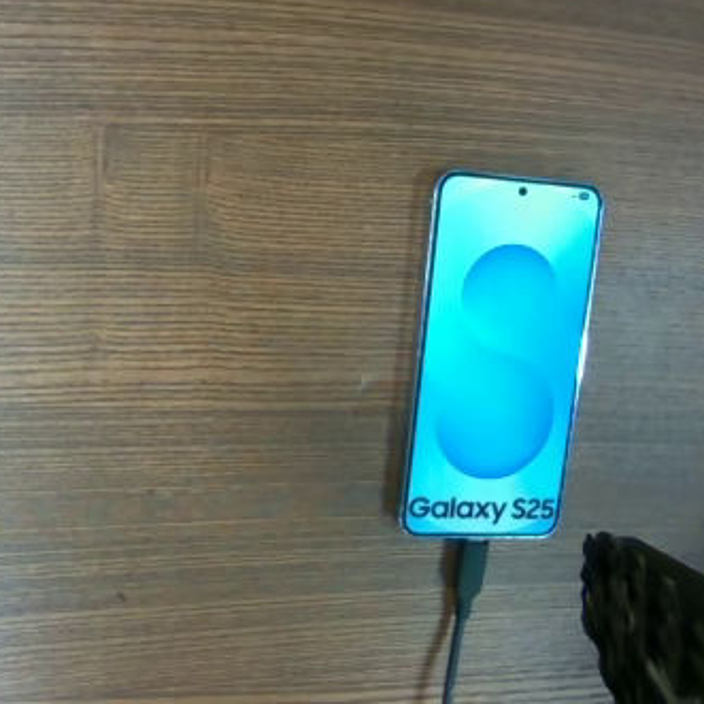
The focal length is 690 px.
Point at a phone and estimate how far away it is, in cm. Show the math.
Location: (515, 226)
Edges: (480, 537), (520, 180)
Apparent span = √((520 − 480)² + (537 − 180)²) = 359 px
Physical span ≈ 14.4 cm
Depth = focal length × physical span / apparent span = 690 × 14.4 / 359 = 27.7 cm
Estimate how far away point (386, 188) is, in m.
0.26
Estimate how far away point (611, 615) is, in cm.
9.5
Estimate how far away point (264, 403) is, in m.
0.27
